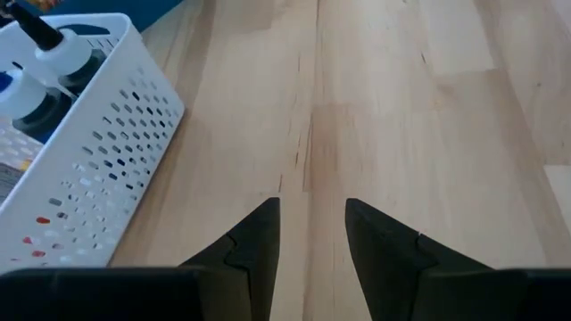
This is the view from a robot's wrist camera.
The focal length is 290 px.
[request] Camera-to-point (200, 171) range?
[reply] ~0.225 m
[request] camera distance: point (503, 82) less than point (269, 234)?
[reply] No
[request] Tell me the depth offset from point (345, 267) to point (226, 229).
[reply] ~0.030 m
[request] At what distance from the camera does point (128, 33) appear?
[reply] ~0.184 m
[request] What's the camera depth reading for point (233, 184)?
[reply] ~0.212 m
